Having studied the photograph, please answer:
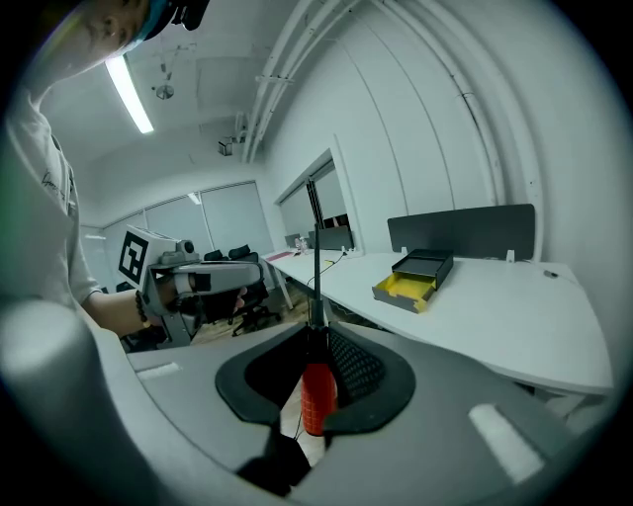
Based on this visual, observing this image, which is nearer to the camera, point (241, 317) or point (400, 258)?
point (400, 258)

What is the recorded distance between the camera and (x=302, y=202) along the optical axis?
232.9 cm

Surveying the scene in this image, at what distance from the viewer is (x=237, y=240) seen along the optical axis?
2.764 metres

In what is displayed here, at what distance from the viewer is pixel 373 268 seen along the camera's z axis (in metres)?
0.853

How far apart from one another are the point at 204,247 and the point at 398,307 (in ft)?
10.333

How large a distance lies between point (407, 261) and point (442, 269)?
18.5cm

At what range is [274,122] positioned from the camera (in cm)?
205.5

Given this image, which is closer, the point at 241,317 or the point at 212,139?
the point at 241,317

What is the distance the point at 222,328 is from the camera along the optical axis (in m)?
1.863

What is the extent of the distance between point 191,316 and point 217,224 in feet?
10.040

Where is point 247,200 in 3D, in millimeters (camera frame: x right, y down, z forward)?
(-1453, -1033, 2850)

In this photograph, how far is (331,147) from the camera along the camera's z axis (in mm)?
1238

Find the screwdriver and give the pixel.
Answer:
(317, 395)

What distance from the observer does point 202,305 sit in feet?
0.593

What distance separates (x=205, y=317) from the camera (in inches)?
7.17

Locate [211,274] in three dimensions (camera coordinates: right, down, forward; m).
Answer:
(-0.124, 0.029, 0.152)

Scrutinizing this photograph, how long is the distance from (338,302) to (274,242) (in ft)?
8.877

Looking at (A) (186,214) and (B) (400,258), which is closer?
(B) (400,258)
